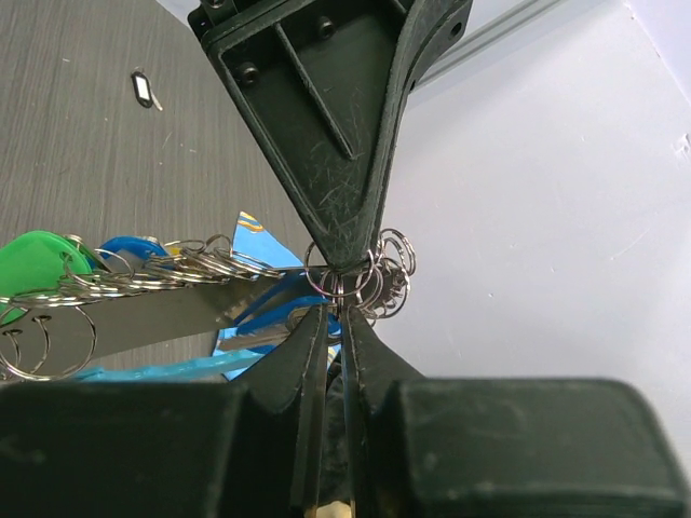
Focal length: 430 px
The spot at pixel (429, 403) and the spot at pixel (96, 114): which one is nearer to the camera?
[a] the spot at pixel (96, 114)
[b] the spot at pixel (429, 403)
b
Which has the lower depth value, the spot at pixel (136, 176) or the spot at pixel (450, 245)?
[a] the spot at pixel (136, 176)
[b] the spot at pixel (450, 245)
a
Please compute the straight-line distance between the spot at pixel (464, 296) and the spot at pixel (136, 176).
[a] 26.4 centimetres
[b] 53.2 centimetres
[c] 107.0 centimetres
b
Please report the distance between the lens and the spot at pixel (85, 103).
[a] 45.6 centimetres
[b] 31.9 centimetres
[c] 65.2 centimetres
[d] 93.3 centimetres
a
Camera-to-spot at pixel (102, 201) range?
[a] 42.9 centimetres
[b] 21.3 centimetres
[c] 86.3 centimetres
a
Tell me the distance from the viewpoint to the spot at pixel (464, 296).
[a] 35.0 centimetres
[b] 72.6 centimetres
[c] 312.5 centimetres
[d] 150.6 centimetres
b
I'm wondering how far the spot at pixel (85, 103) is from the spot at pixel (102, 201).
[a] 6.1 centimetres
[b] 23.3 centimetres
[c] 11.9 centimetres
[d] 3.1 centimetres
c
